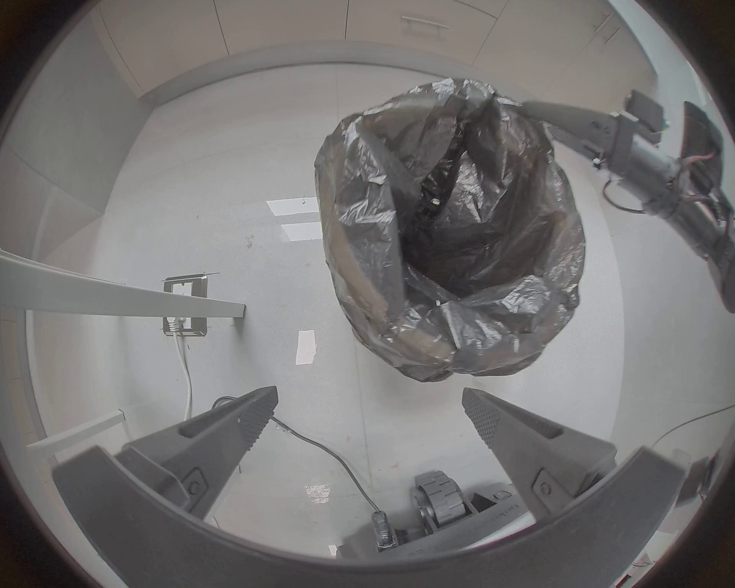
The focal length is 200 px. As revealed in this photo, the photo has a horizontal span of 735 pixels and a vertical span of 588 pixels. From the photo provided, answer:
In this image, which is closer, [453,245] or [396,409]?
[453,245]

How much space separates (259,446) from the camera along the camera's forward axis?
0.988 ft

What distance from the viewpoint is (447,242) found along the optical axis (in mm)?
210

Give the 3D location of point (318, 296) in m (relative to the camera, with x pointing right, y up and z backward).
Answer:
(-0.087, -0.003, -0.351)

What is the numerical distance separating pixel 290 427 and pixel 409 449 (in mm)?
238

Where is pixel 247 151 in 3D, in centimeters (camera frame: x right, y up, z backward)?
(-29.0, 34.6, -36.9)

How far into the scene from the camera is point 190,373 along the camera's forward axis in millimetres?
296

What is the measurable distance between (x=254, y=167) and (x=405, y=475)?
0.75 meters

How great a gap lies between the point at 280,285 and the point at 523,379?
59.0cm

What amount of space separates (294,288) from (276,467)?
36.6cm

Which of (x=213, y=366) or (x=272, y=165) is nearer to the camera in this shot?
(x=213, y=366)

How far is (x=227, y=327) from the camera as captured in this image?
32.1cm

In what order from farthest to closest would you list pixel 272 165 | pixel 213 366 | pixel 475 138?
pixel 272 165 > pixel 213 366 > pixel 475 138

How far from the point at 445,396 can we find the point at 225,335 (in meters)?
0.44

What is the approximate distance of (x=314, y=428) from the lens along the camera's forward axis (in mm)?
319

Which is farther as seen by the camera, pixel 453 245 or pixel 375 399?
pixel 375 399

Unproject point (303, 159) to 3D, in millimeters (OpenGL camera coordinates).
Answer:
(-144, 306, -383)

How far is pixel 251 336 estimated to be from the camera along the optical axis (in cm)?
32.6

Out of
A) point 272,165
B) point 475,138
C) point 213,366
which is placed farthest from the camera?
point 272,165

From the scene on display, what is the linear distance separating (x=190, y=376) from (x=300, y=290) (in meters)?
0.29

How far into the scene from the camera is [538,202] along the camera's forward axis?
12.8cm

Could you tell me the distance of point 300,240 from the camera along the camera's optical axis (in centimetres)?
35.9

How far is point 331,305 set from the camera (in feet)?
1.15
